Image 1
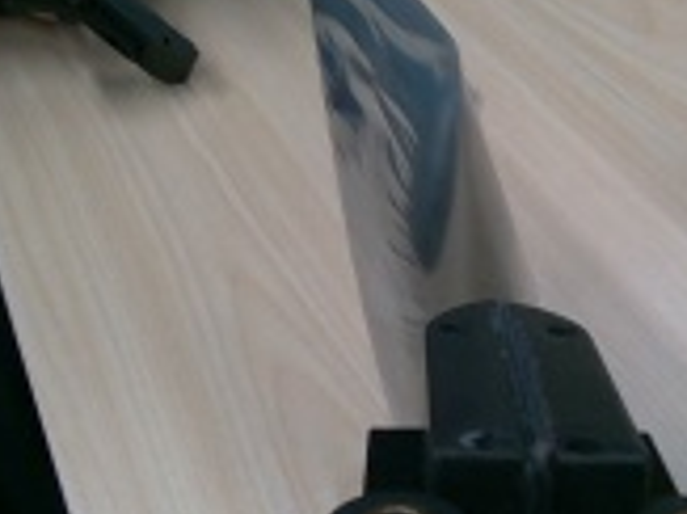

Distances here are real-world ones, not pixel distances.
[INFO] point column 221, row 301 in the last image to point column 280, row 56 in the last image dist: 0.121 m
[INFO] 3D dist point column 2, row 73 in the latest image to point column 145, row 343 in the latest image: 0.180 m
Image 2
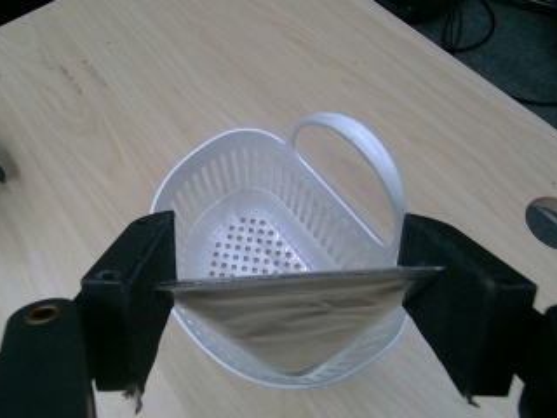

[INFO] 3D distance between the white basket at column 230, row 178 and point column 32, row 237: 0.190 m
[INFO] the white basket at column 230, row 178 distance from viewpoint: 0.287 m
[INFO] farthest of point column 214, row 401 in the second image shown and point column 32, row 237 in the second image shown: Point column 32, row 237 in the second image shown
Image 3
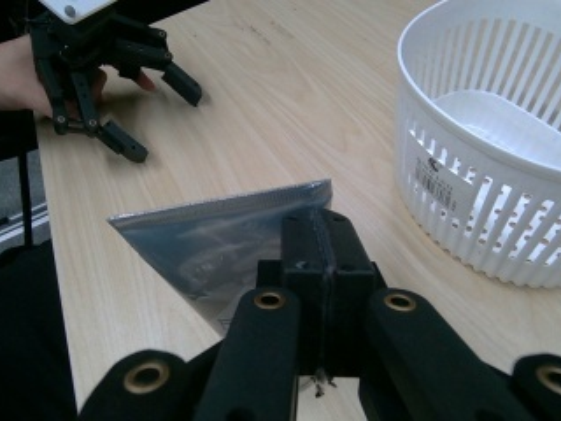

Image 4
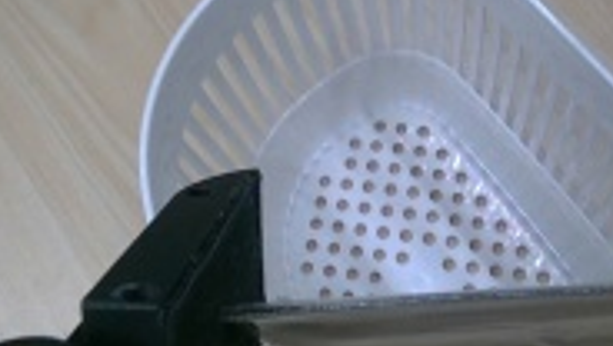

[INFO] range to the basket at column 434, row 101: 0.271 m
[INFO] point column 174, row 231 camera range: 0.086 m
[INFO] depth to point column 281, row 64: 0.235 m
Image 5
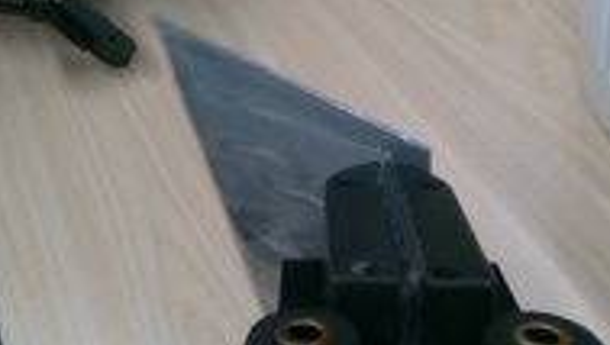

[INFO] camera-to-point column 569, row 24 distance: 0.309 m
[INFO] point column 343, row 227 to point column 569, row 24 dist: 0.258 m
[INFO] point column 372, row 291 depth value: 0.077 m
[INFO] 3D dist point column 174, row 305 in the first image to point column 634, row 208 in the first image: 0.143 m
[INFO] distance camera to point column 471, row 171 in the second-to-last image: 0.267 m
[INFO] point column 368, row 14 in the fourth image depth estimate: 0.239 m
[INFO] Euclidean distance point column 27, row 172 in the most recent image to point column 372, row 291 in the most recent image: 0.274 m
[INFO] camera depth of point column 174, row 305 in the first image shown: 0.288 m
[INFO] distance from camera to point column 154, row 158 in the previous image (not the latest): 0.185 m
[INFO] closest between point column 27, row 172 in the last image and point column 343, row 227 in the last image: Point column 343, row 227 in the last image
